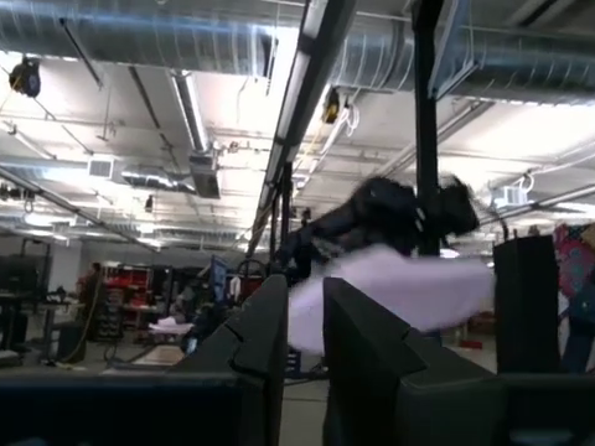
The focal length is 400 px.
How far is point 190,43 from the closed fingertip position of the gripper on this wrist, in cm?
252.6

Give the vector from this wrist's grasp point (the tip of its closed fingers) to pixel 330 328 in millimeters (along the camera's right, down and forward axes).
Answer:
(4, 5, -15)

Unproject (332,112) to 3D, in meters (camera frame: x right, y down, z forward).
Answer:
(0.300, -0.963, 3.523)

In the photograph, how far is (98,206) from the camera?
533.7cm

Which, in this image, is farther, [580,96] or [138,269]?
[138,269]

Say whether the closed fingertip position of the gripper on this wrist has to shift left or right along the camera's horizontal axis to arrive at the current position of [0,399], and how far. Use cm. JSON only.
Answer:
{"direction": "left", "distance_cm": 3.0}

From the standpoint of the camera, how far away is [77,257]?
5235 millimetres

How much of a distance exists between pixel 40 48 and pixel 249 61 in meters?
1.313

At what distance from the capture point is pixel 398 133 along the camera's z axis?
3994mm

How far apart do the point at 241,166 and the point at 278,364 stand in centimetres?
483.4

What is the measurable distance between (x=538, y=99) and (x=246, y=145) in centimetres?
273.6

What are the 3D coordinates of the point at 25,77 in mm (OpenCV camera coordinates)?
(-2294, -1229, 3236)

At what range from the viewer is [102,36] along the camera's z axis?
2275 mm

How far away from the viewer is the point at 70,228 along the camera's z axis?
17.420 feet

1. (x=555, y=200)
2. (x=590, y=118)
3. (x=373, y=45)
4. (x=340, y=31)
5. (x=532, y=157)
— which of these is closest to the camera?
(x=340, y=31)

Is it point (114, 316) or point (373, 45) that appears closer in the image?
point (373, 45)

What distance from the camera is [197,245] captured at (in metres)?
5.574

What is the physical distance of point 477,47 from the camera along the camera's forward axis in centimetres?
229.5

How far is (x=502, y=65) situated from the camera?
7.670 ft

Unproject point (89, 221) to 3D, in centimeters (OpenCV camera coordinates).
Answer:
(-286.5, -2.6, 536.0)

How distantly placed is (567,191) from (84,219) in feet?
19.875

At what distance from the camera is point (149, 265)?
5365 millimetres

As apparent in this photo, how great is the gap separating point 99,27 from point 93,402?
2705 millimetres

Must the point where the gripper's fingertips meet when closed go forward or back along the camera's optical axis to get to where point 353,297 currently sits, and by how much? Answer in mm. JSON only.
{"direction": "back", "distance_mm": 20}

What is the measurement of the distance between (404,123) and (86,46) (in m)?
2.711

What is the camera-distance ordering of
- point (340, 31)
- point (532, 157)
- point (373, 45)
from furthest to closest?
1. point (532, 157)
2. point (373, 45)
3. point (340, 31)

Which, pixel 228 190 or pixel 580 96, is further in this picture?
pixel 228 190
